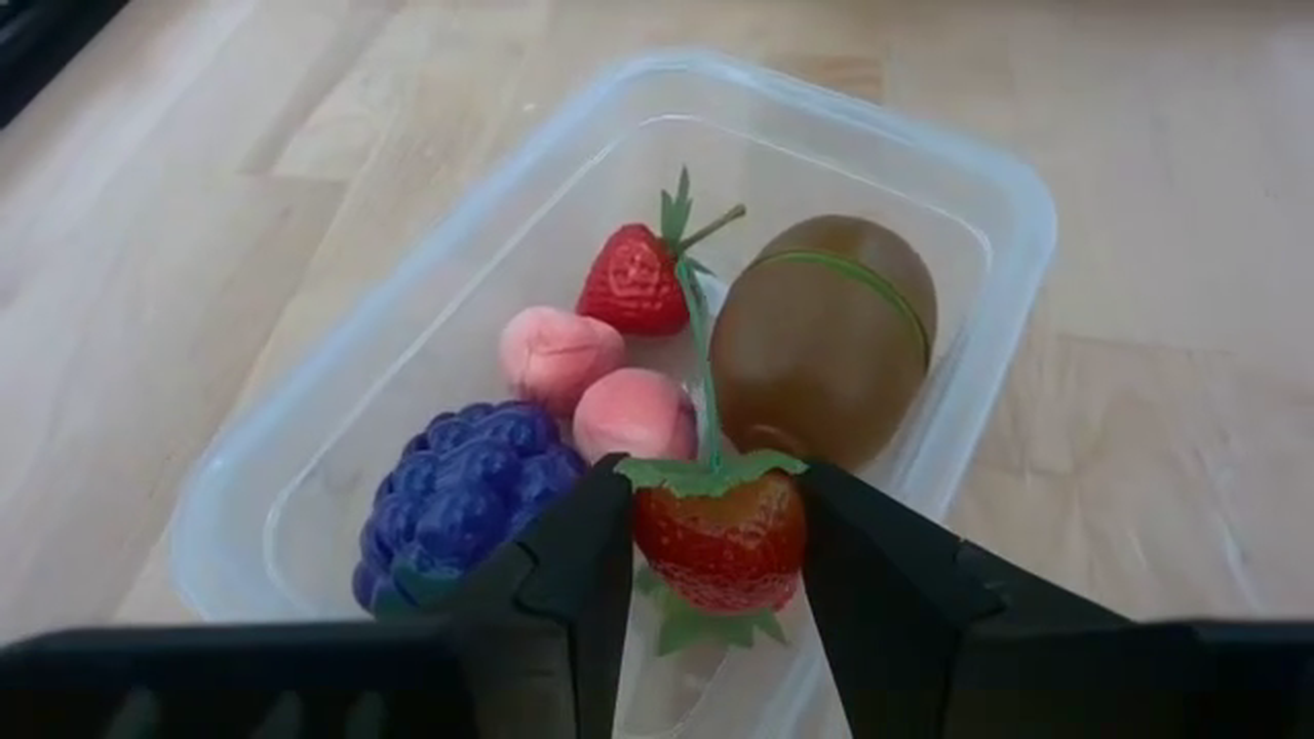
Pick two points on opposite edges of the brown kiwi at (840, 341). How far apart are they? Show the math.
True size ≈ 4.8 cm
Edges: (716, 320), (929, 356)
Size in the image = √((929 − 716)² + (356 − 320)²) = 216 px
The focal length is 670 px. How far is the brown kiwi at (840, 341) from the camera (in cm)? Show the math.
Distance from the camera = focal length × true size / size in the image = 670 × 4.8 / 216 = 14.9 cm
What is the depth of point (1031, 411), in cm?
18.0
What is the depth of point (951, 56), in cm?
26.1
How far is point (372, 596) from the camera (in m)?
0.125
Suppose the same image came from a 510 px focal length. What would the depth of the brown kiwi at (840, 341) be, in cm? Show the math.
Distance from the camera = focal length × true size / size in the image = 510 × 4.8 / 216 = 11.3 cm
